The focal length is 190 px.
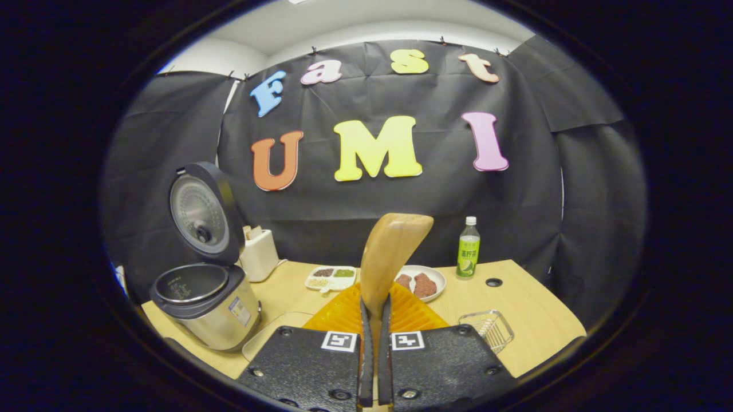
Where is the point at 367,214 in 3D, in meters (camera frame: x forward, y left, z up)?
(0.739, 0.004, -0.020)

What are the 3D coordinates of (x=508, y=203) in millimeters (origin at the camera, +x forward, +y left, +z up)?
(622, -599, 32)

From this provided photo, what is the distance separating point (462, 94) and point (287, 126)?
34.37 inches

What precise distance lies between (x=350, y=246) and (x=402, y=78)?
3.111 feet

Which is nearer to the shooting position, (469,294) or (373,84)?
(469,294)

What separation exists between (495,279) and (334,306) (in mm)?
552

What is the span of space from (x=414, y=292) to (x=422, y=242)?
0.313m

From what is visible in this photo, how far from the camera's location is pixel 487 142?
60.4 centimetres

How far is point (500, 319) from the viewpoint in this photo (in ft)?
0.829

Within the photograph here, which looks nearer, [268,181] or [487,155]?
[487,155]

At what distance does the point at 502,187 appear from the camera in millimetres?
620

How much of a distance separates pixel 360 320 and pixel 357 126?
2.637ft

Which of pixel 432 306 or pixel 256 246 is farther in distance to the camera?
pixel 256 246

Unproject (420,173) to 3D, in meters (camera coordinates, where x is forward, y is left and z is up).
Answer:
(0.696, -0.203, 0.164)

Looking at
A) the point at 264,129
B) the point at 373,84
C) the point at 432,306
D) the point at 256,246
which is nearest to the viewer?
the point at 432,306

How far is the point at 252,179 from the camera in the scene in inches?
31.37

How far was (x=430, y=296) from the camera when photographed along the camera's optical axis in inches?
15.21

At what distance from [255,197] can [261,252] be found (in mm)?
399

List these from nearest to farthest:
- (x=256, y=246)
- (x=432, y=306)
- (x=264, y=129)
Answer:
(x=432, y=306)
(x=256, y=246)
(x=264, y=129)

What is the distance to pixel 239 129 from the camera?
780 millimetres

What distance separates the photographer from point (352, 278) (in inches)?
21.08

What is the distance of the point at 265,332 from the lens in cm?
27.0

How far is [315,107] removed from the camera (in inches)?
28.89
